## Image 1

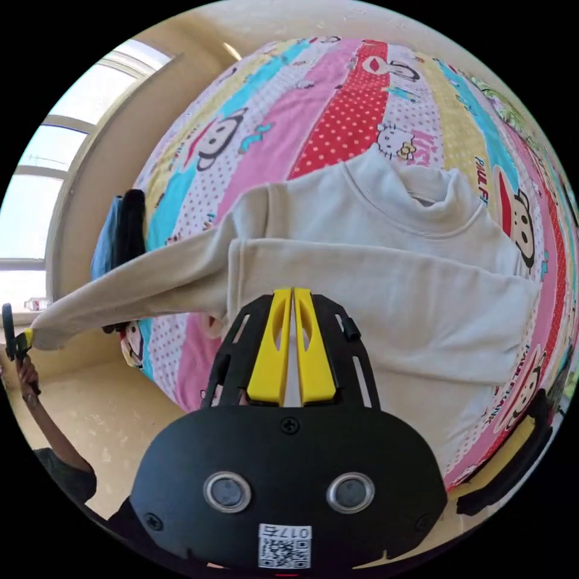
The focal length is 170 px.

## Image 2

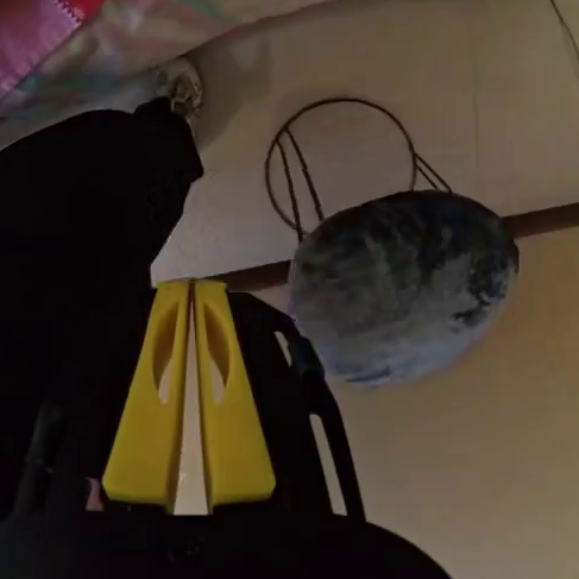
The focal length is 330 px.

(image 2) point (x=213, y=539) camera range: 4 cm.
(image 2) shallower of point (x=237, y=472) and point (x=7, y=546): Point (x=7, y=546).
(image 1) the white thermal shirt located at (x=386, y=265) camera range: 13 cm.
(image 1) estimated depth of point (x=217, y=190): 21 cm.
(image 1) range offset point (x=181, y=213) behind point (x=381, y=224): 10 cm.
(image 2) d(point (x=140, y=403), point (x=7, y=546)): 4 cm.
